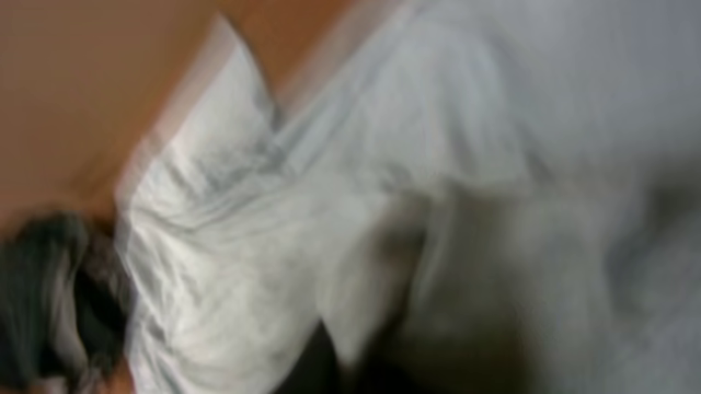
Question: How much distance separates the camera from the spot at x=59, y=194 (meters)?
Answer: It's about 0.64 m away.

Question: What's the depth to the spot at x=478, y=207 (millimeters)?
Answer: Roughly 209 mm from the viewpoint.

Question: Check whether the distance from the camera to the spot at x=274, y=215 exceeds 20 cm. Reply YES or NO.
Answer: YES

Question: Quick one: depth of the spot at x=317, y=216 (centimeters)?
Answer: Its depth is about 29 cm.

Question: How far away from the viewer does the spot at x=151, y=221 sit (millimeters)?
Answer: 486 mm or so.

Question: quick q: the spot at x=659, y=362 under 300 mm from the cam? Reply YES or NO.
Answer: YES

